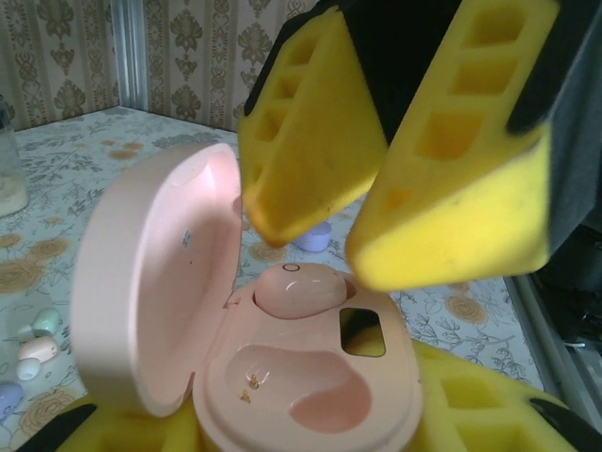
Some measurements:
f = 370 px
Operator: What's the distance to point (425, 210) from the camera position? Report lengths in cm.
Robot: 6.1 cm
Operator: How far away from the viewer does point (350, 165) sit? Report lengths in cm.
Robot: 11.4 cm
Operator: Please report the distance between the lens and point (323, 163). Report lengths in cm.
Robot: 10.5 cm
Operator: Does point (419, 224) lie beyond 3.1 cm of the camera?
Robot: Yep
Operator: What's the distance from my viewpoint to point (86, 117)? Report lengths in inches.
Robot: 25.8 in
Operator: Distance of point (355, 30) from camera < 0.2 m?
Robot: Yep
